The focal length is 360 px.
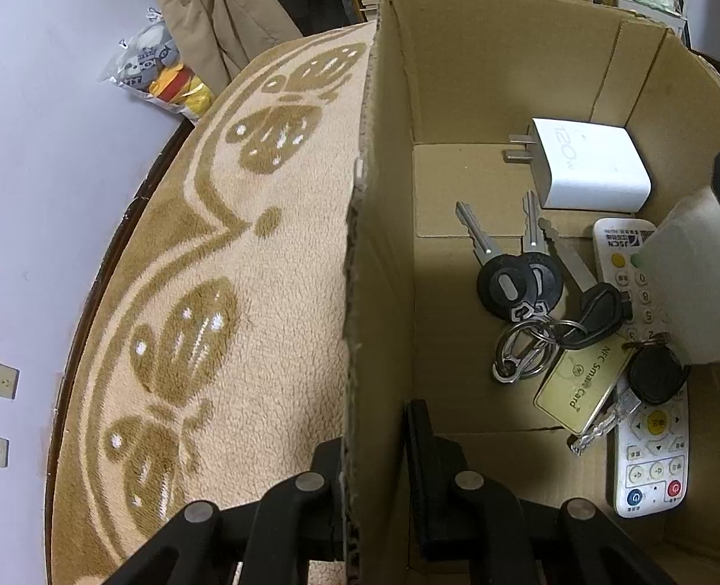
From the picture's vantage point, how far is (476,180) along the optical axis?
7.52 inches

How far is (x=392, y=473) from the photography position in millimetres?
92

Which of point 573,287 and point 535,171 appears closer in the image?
point 573,287

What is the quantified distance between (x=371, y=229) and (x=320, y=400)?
12.1 centimetres

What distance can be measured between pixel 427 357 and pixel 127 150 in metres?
1.112

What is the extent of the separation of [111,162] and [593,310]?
1145 millimetres

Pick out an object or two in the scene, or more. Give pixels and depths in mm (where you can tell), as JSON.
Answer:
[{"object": "card tag", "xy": [580, 384], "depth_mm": 134}, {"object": "white remote", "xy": [654, 453], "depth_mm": 108}, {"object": "adapter", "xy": [708, 281]}, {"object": "open cardboard box", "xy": [508, 51], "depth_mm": 137}, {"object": "white charger", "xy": [592, 167], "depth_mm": 150}]

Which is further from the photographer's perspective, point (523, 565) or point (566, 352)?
point (566, 352)

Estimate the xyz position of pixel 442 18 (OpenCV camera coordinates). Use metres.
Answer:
(0.034, -0.125, 0.127)

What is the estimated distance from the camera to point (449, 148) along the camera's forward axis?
8.03 inches

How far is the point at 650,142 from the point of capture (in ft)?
0.448

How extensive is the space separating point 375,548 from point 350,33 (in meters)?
0.457

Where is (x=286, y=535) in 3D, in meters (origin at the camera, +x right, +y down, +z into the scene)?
(-0.015, 0.046, 0.057)

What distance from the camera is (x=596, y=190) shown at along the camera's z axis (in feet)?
0.495

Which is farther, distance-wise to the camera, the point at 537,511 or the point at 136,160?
the point at 136,160

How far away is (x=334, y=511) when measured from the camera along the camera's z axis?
6.9 centimetres

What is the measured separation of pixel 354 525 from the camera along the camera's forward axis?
5.9 cm

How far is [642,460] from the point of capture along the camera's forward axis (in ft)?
0.359
